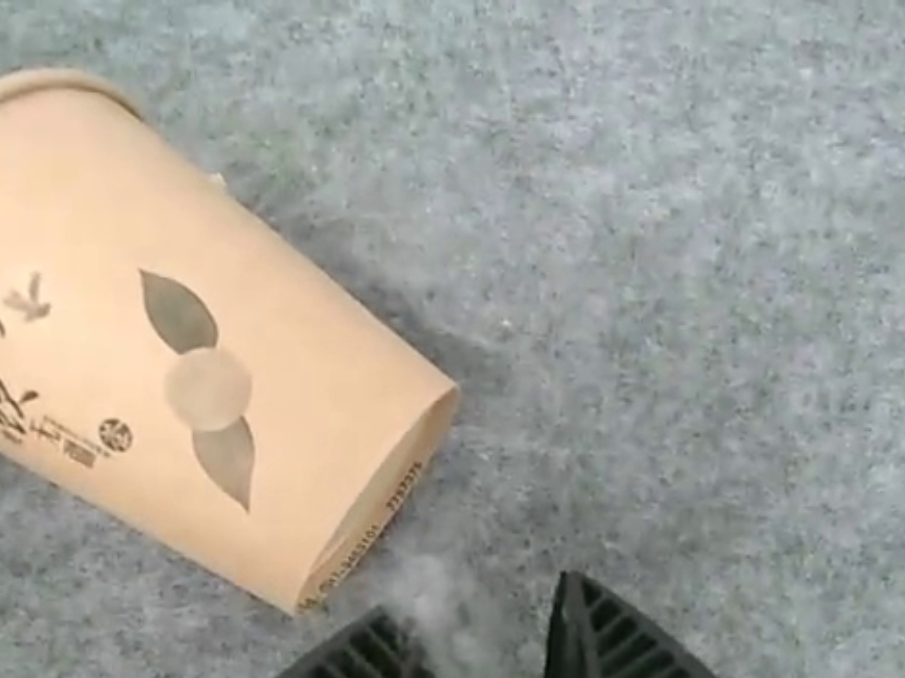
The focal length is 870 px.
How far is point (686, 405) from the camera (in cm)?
21.1
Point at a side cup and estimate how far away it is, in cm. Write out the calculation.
Position in the image: (149, 386)
Edges: (27, 469), (247, 211)
Size in the image = √((247 - 27)² + (469 - 211)²) = 339 px
True size ≈ 5.9 cm
Depth = focal length × true size / size in the image = 870 × 5.9 / 339 = 15.1 cm
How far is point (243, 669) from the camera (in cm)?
17.9
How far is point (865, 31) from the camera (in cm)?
26.6
